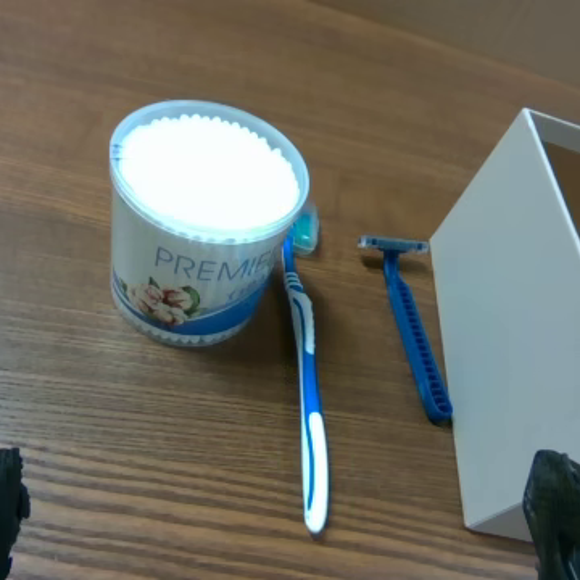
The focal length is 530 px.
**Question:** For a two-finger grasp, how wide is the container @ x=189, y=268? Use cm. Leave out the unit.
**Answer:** 7.1

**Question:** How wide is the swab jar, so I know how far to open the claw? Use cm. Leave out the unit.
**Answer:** 7.1

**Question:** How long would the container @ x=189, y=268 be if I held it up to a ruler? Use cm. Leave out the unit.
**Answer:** 10.8

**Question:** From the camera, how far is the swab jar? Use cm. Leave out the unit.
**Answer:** 21.0

